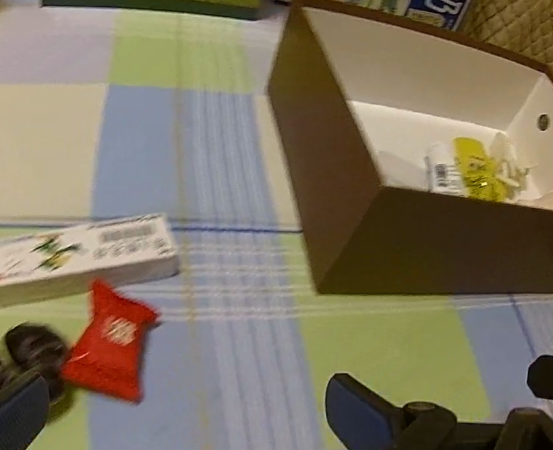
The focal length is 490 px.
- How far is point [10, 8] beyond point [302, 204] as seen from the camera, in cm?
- About 9.3 cm.
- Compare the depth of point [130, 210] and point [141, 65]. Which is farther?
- Point [141, 65].
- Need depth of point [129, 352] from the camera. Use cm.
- About 27.2 cm.
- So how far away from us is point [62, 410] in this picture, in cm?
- About 25.6 cm.
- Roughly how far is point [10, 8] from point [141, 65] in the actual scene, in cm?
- About 20.3 cm.
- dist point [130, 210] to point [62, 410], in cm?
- About 16.2 cm.
